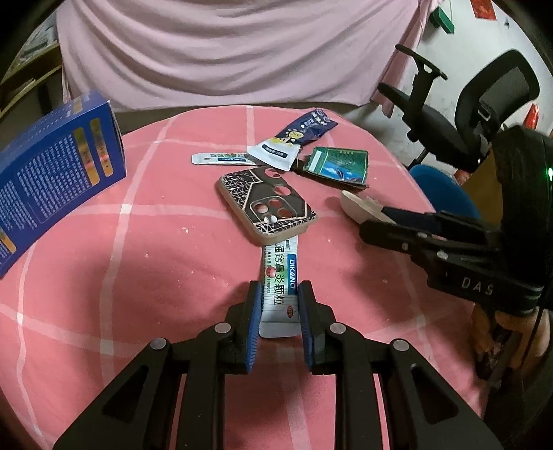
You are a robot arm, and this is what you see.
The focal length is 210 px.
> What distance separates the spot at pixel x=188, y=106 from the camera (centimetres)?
80.3 centimetres
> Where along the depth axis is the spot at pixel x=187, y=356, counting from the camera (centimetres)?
6.2 centimetres
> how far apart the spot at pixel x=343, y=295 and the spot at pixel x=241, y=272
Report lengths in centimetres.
6.3 centimetres
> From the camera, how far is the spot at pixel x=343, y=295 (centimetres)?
12.2 centimetres
